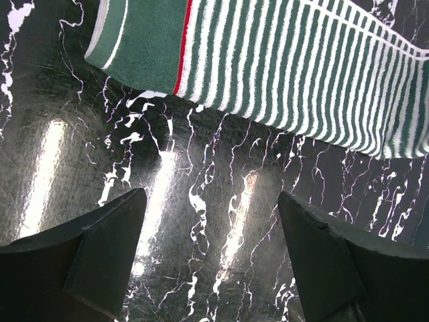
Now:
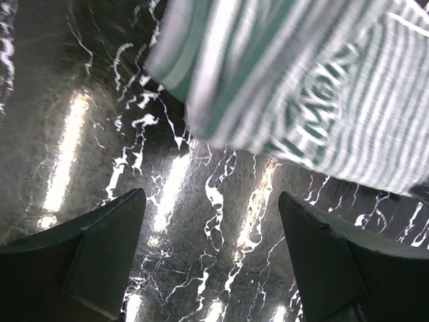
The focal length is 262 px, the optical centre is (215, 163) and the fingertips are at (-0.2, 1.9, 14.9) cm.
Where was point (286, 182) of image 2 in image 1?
[261, 186]
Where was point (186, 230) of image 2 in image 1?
[173, 236]
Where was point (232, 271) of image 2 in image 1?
[218, 273]
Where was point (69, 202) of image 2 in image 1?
[64, 217]
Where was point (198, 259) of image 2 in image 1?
[187, 263]
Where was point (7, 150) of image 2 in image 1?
[5, 171]
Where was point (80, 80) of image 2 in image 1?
[73, 105]
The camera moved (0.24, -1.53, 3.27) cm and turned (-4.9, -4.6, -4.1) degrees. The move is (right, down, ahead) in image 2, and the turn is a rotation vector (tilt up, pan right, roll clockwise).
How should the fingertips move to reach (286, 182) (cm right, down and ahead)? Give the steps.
Match in image 1: (261, 186)
Lens distortion: small
Without the rotation = (261, 186) rotated by (4.9, 4.6, 4.1) degrees = (282, 168)
Parallax in y = 168 − 182 = -14 px
Pixels from centre = 168 − 163 = 5 px
Depth = (focal length × move down − pixels from centre × move ahead) ÷ parallax = (262 × (-1.53) − 5 × 3.27) ÷ (-14) = (-400.86 − 16.35) ÷ (-14) = -417.21 ÷ (-14) = 29.8 cm
Right of the camera = (x − centre x) × depth ÷ focal length = (286 − 215) × 29.8 ÷ 262 = 8.1 cm
Down from the camera = (y − centre y) × depth ÷ focal length = (182 − 163) × 29.8 ÷ 262 = 2.2 cm
Offset = (right, down, depth) − fingertips = (8.1, 2.2, 29.8) − (-0.2, 1.9, 14.9) = (8.3, 0.3, 14.9) cm
Between the fingers? no
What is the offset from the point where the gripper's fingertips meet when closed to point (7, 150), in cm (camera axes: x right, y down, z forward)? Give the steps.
Match in image 1: (5, 171)
Lens distortion: small
Without the rotation = (5, 171) rotated by (4.9, 4.6, 4.1) degrees = (38, 135)
Parallax in x = 38 − 7 = 31 px
Pixels from centre = 38 − 215 = -177 px
Depth = (focal length × move right − pixels from centre × move ahead) ÷ parallax = (262 × 0.24 − (-177) × 3.27) ÷ 31 = (62.88 − (-578.79)) ÷ 31 = 641.67 ÷ 31 = 20.7 cm
Right of the camera ≈ -16.7 cm
Down from the camera ≈ -1.0 cm
Offset = (right, down, depth) − fingertips = (-16.7, -1.0, 20.7) − (-0.2, 1.9, 14.9) = (-16.5, -2.9, 5.8) cm
Between the fingers? no
